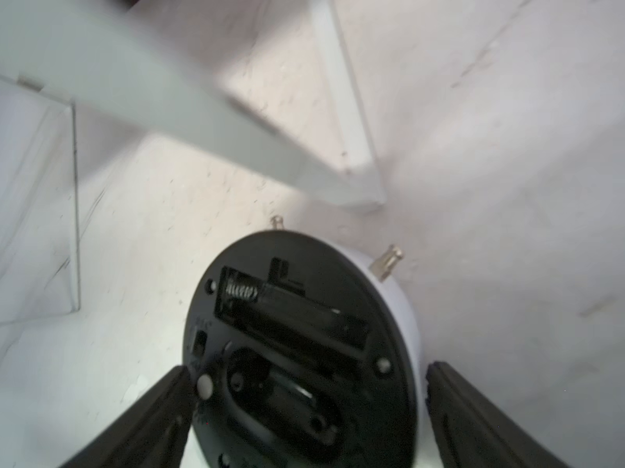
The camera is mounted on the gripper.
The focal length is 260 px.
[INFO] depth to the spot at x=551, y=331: 9 cm
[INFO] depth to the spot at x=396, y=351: 7 cm
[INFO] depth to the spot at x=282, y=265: 9 cm
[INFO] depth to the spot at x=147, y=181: 20 cm
